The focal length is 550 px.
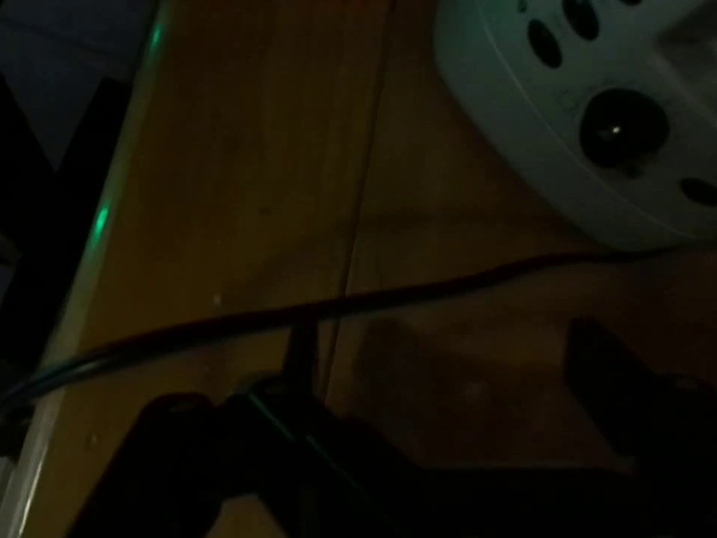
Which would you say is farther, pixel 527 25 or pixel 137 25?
pixel 137 25

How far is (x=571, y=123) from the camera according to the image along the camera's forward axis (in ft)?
0.615

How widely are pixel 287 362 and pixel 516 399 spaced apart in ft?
0.370

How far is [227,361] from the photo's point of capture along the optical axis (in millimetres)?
178

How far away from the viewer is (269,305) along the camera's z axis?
0.612 feet

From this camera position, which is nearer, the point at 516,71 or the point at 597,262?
the point at 516,71

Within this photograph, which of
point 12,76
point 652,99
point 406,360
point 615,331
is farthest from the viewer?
point 12,76

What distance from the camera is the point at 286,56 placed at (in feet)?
0.674

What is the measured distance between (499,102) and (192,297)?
0.426 feet

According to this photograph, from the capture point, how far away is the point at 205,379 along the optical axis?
0.175 meters

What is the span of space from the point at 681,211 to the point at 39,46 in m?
1.030

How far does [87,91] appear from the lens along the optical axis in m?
0.922

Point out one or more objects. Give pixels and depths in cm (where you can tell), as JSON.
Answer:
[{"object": "round dark knob", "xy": [624, 128], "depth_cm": 17.4}, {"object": "black cord", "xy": [385, 298]}]

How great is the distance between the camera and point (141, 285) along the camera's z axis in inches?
6.84

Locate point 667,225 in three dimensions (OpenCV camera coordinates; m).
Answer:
(0.114, -0.016, 0.205)

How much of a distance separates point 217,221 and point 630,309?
6.88 inches

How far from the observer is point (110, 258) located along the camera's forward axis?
0.172 metres

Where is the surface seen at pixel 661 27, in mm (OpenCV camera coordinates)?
(81, -65, 150)
